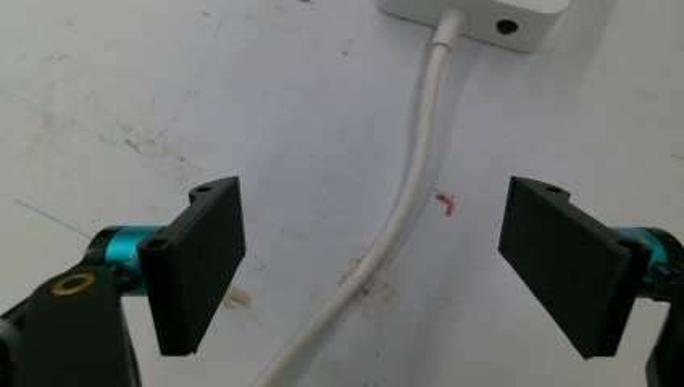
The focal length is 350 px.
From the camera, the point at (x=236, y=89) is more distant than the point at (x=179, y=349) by 4.6 in.
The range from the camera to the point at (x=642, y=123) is 6.2 in.
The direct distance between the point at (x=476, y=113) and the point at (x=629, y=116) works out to 2.6 in.
